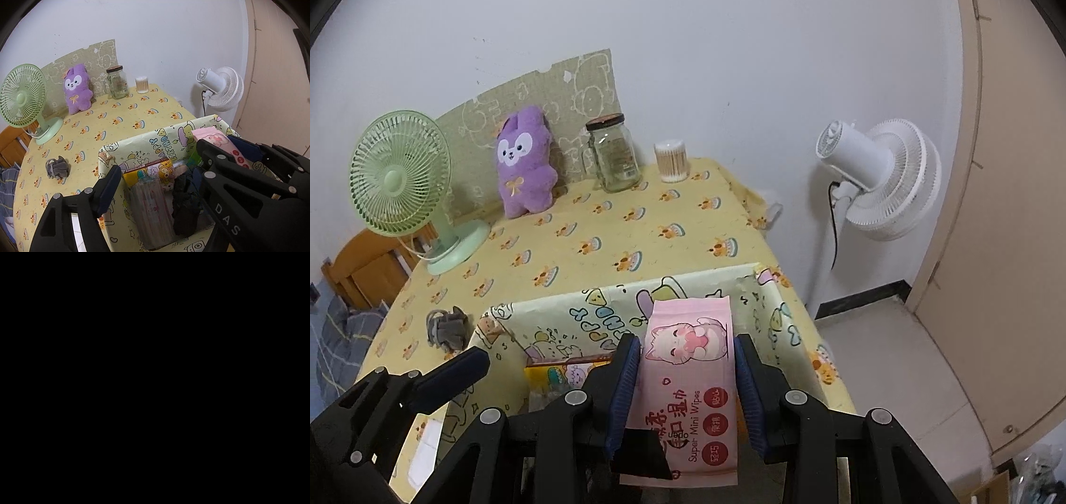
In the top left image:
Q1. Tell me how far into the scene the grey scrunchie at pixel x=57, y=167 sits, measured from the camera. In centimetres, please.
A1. about 20.0 centimetres

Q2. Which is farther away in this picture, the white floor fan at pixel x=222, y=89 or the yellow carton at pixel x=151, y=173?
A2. the white floor fan

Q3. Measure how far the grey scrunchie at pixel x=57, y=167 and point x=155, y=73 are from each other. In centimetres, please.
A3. about 60.9 centimetres

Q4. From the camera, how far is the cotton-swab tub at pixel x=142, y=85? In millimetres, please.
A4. about 490 millimetres

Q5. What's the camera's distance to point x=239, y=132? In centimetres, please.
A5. about 108.2 centimetres

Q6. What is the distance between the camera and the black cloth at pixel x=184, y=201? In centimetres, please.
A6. about 12.5 centimetres

